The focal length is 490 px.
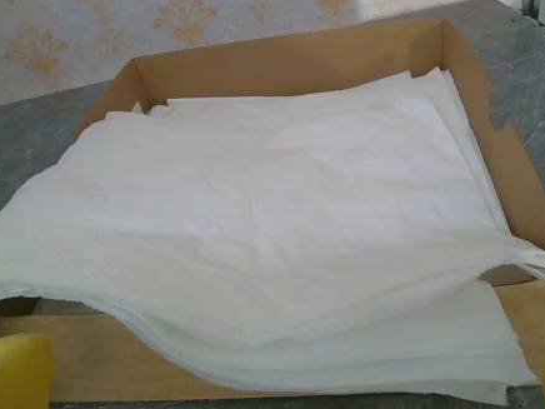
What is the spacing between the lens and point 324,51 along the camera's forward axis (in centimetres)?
31.6

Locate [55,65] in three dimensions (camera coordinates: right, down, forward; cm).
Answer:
(-20.9, -13.4, 47.3)

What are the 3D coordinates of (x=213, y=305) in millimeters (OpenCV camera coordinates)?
(-15, 26, 131)

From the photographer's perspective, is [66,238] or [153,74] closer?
[66,238]

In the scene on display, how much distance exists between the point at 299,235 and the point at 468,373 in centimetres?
8.6

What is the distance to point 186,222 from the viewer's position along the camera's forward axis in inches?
7.77

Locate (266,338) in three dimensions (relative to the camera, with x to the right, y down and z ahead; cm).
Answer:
(-0.1, 3.3, 12.2)

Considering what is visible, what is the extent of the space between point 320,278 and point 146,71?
0.24 metres

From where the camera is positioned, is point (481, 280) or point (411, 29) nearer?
point (481, 280)

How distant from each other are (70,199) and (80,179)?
0.73 inches

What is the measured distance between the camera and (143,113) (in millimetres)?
341

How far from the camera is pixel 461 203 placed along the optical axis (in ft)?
0.69

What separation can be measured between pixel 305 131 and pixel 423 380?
0.19 m

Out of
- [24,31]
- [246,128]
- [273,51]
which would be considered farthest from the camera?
[24,31]

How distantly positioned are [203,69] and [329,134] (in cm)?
11.0

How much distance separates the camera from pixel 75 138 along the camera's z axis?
26.7 centimetres

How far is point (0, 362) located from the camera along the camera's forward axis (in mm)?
82

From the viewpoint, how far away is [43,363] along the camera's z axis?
9.4cm

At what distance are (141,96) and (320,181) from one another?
0.17m

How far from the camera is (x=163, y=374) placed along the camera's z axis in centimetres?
19.1

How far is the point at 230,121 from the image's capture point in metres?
0.31

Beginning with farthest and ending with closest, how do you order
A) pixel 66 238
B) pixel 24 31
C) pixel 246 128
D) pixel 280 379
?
pixel 24 31
pixel 246 128
pixel 66 238
pixel 280 379

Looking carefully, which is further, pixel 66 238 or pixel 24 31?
pixel 24 31
